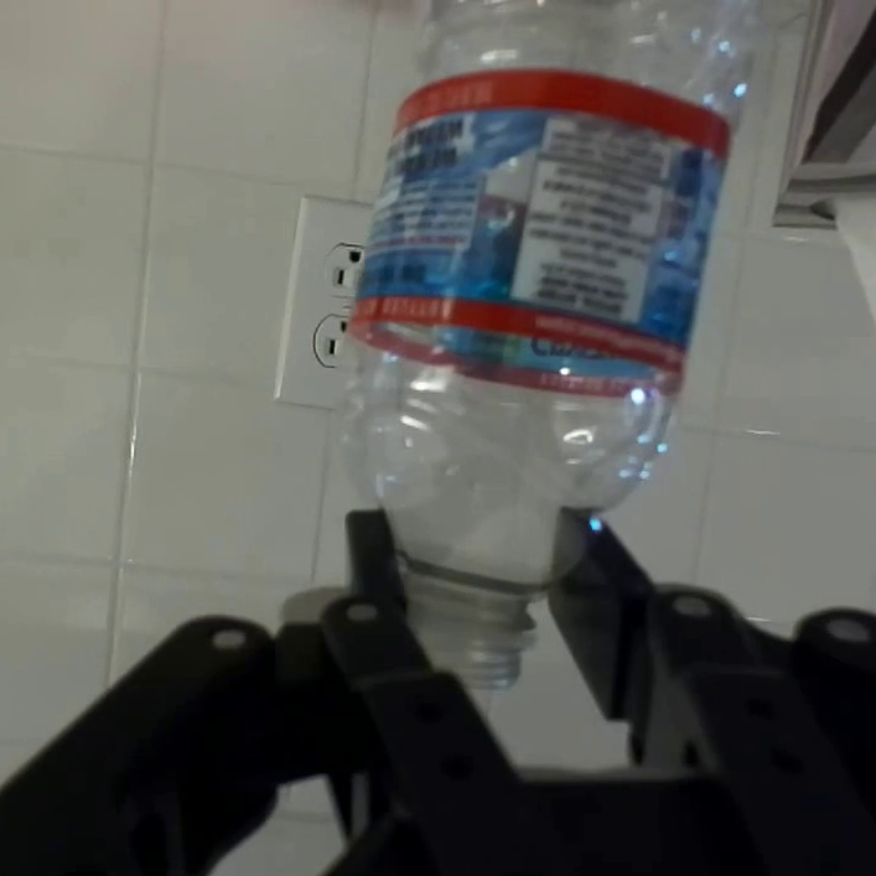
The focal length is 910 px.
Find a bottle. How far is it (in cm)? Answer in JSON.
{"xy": [566, 122], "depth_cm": 13.3}
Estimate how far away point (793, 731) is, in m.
0.092
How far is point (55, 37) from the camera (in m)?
0.480
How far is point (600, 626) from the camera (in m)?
0.141
